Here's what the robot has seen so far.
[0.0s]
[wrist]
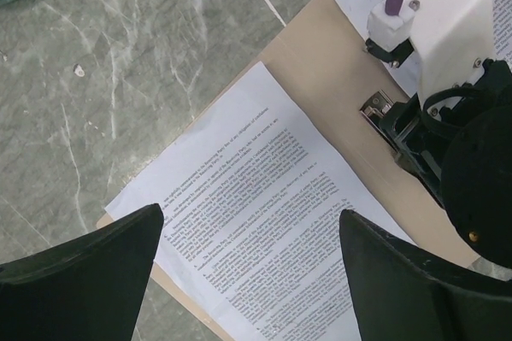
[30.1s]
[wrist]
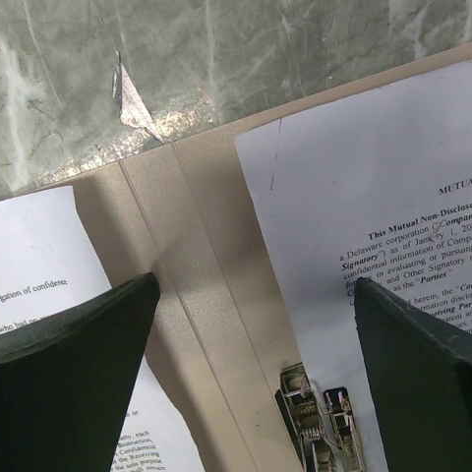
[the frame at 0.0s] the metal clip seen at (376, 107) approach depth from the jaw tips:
17.4 cm.
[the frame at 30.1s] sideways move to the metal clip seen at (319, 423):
Right: 3.0 cm.
